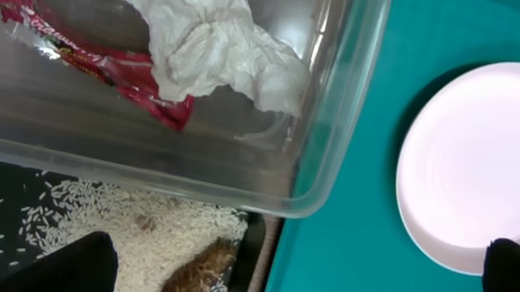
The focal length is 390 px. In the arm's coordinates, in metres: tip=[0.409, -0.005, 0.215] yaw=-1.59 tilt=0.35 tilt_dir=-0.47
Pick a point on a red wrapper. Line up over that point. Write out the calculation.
Red wrapper: at (122, 68)
Going straight down, the gripper lands at: (257, 120)
Gap right in the picture: about -0.090 m
Gap up in the picture: about 0.041 m
Picture right, in the arm's axes = (cos(yaw), sin(yaw)) = (cos(-1.59), sin(-1.59)) = (-0.019, -1.000)
Picture up, in the arm's axes = (-sin(yaw), cos(yaw)) = (1.000, -0.019)
Move = gap right * picture right + gap up * picture up = -0.090 * (-0.019, -1.000) + 0.041 * (1.000, -0.019) = (0.043, 0.089) m
New position = tip + move = (0.409, -0.005) + (0.043, 0.089) = (0.452, 0.084) m
Length of the move = sqrt(0.043^2 + 0.089^2) = 0.099 m
Already lined up (within 0.02 m)? 0.099 >= 0.02, so no
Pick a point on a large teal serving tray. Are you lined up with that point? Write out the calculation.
Large teal serving tray: at (354, 280)
Going straight down, the gripper lands at: (257, 120)
Gap right in the picture: about 0.087 m
Gap up in the picture: about -0.147 m
Picture right, in the arm's axes = (cos(yaw), sin(yaw)) = (cos(-1.59), sin(-1.59)) = (-0.019, -1.000)
Picture up, in the arm's axes = (-sin(yaw), cos(yaw)) = (1.000, -0.019)
Move = gap right * picture right + gap up * picture up = 0.087 * (-0.019, -1.000) + (-0.147) * (1.000, -0.019) = (-0.149, -0.084) m
New position = tip + move = (0.409, -0.005) + (-0.149, -0.084) = (0.260, -0.089) m
Length of the move = sqrt((-0.149)^2 + (-0.084)^2) = 0.171 m
Lined up (within 0.02 m)? 0.171 >= 0.02, so no
